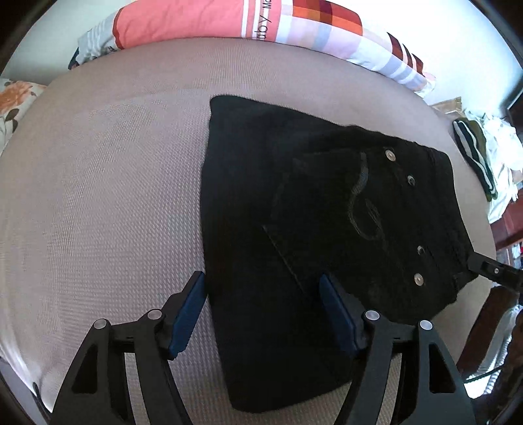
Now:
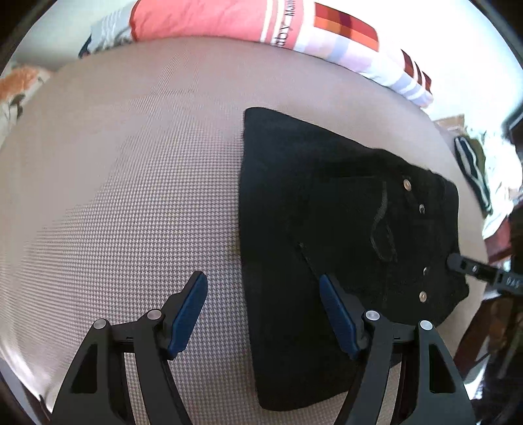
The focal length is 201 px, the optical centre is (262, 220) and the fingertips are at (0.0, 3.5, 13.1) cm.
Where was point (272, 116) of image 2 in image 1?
[238, 103]
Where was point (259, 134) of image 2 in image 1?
[224, 122]
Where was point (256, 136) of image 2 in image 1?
[221, 123]
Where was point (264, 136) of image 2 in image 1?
[230, 123]
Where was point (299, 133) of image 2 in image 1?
[267, 117]
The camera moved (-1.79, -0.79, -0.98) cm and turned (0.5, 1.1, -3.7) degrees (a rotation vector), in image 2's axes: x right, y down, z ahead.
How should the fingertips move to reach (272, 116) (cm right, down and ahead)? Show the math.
Match in image 1: (238, 103)
Lens distortion: too large to triangulate
Depth ≈ 14.8 cm
Right of the camera ≈ 0.8 cm
Down from the camera ≈ -8.4 cm
From the fingertips = (right, down, depth) - fingertips = (0.8, -8.4, 14.8) - (0.0, 3.5, 13.1) = (0.8, -11.9, 1.7) cm
Between the fingers? no
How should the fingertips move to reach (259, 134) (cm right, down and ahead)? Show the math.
Match in image 1: (224, 122)
Lens distortion: too large to triangulate
Depth ≈ 14.1 cm
Right of the camera ≈ -0.3 cm
Down from the camera ≈ -6.4 cm
From the fingertips = (right, down, depth) - fingertips = (-0.3, -6.4, 14.1) - (0.0, 3.5, 13.1) = (-0.3, -9.9, 1.0) cm
Between the fingers? no
